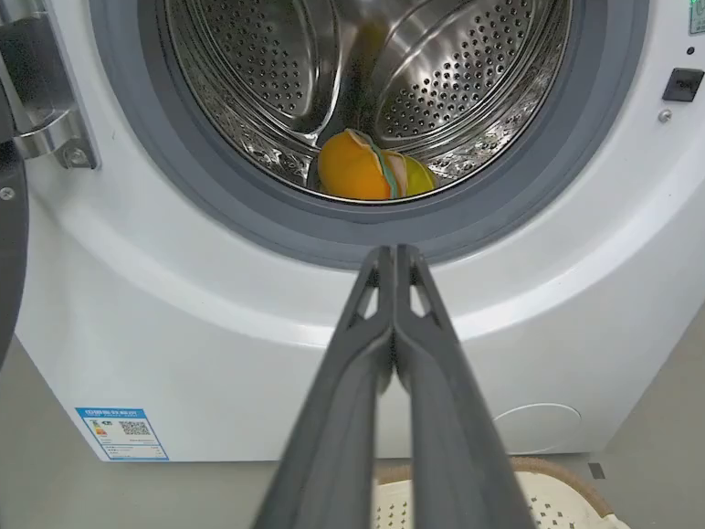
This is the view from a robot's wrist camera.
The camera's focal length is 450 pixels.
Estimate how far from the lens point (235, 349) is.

About 421mm

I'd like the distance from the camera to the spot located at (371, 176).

About 486mm

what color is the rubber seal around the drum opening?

gray

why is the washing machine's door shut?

it isn't shut, the door is swung open.

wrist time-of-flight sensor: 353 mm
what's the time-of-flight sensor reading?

353 mm

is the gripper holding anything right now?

no, it's empty

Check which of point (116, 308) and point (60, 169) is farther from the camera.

Point (116, 308)

